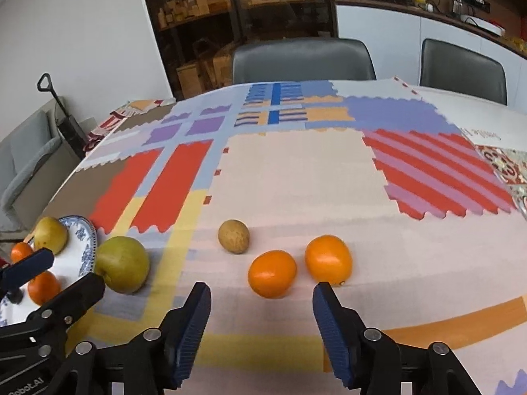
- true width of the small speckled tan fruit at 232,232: 25 millimetres
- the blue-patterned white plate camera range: 215 millimetres
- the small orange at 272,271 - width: 30 millimetres
